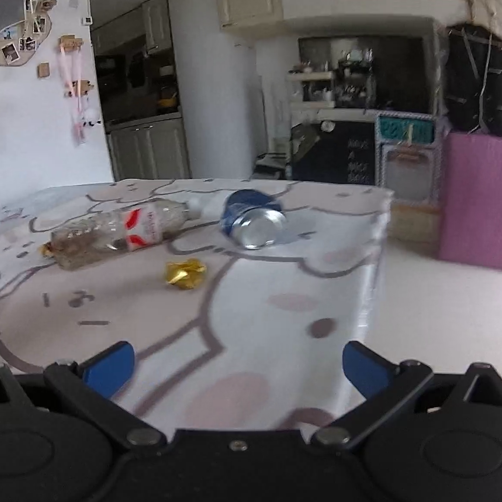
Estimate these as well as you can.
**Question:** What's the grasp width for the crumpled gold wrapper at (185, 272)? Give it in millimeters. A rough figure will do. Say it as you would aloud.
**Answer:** forty-five millimetres

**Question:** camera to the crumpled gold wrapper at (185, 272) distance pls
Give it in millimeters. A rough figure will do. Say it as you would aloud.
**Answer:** three hundred forty-nine millimetres

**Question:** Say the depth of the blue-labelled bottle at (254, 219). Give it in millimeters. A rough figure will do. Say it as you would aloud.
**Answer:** three hundred eighty-three millimetres

